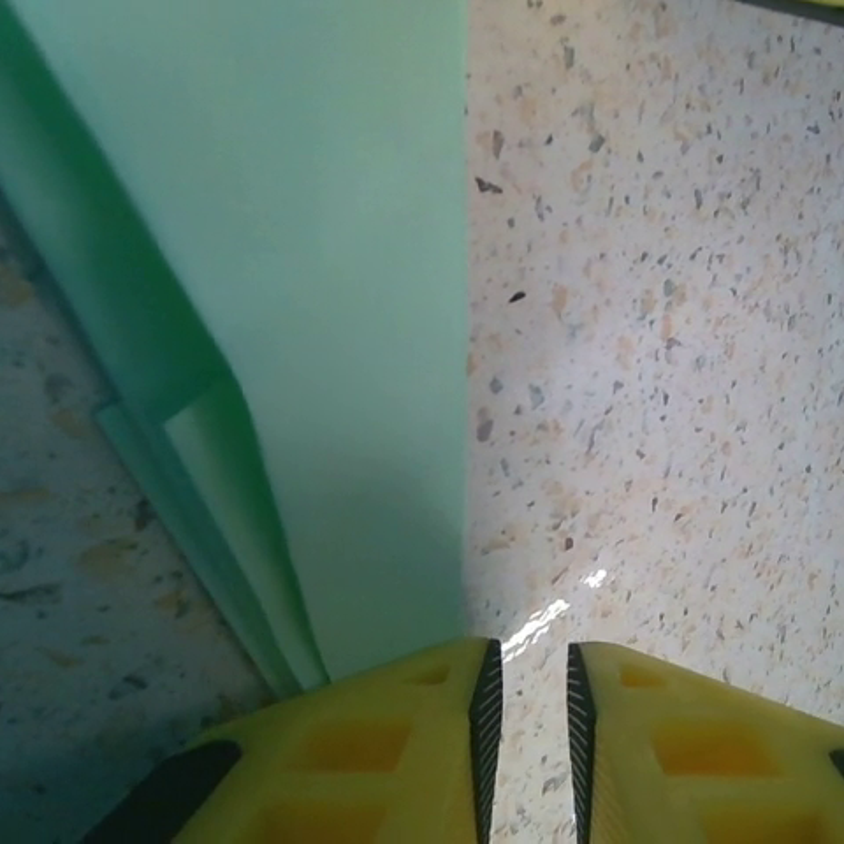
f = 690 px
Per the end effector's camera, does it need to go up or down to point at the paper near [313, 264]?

Go up.

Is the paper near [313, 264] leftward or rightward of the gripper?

Left, as far as I can tell.

